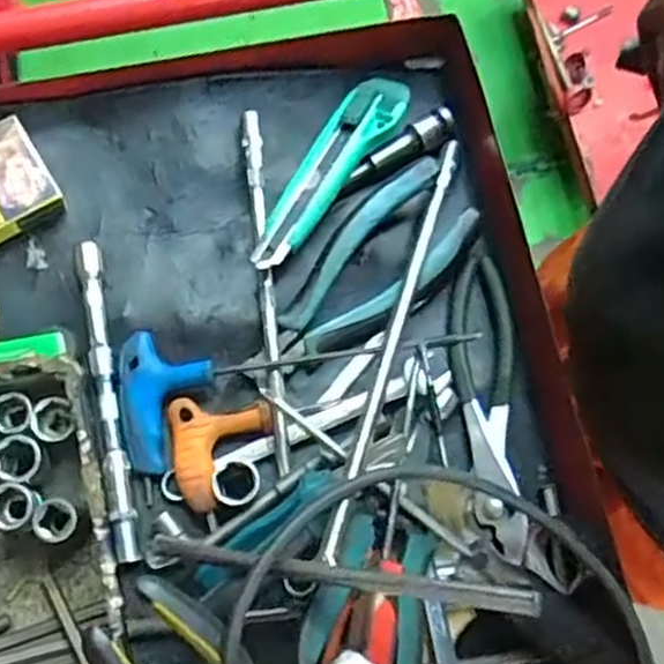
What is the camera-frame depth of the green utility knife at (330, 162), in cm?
47.4
